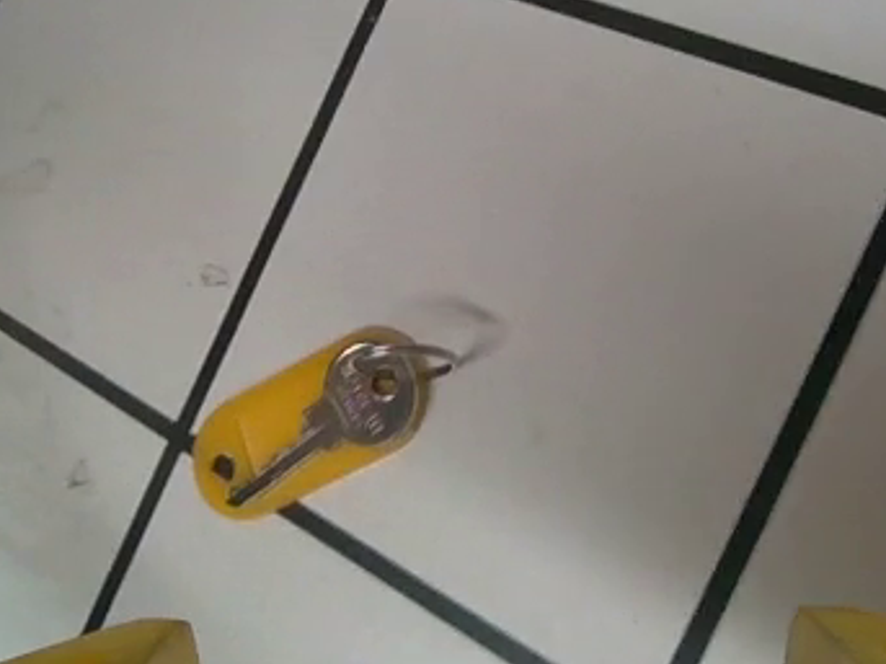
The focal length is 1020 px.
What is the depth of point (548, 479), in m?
0.163
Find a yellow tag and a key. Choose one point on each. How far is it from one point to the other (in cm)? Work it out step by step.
Yellow tag: at (257, 425), depth ≈ 18.5 cm
Key: at (368, 404), depth ≈ 17.6 cm
Offset in the image plane ≈ 2.2 cm
Depth offset = 18.5 - 17.6 = 0.9 cm
Straight-line distance = sqrt(offset in the image plane^2 + depth offset^2) = sqrt(2.2^2 + 0.9^2) = 2.4 cm
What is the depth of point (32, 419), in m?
0.209
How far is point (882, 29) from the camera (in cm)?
15.3
